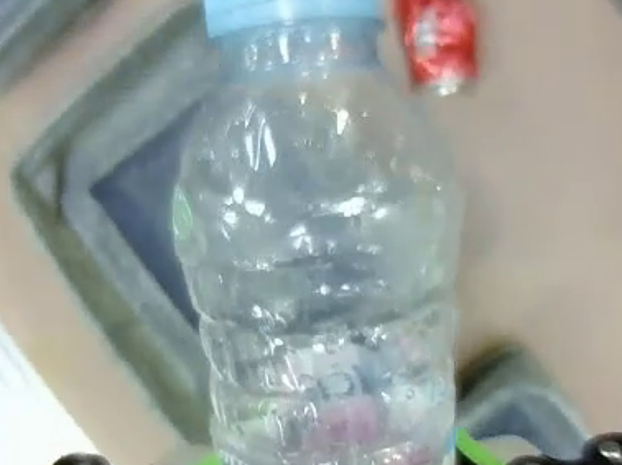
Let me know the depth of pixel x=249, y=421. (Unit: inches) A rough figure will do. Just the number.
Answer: 4
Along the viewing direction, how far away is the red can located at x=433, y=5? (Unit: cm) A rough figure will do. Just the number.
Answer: 40
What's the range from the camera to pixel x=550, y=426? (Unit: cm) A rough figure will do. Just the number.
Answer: 45
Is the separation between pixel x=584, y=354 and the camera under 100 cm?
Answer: yes
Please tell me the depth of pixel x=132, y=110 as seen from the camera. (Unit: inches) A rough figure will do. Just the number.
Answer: 18
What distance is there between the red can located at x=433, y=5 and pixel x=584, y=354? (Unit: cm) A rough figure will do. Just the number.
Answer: 30
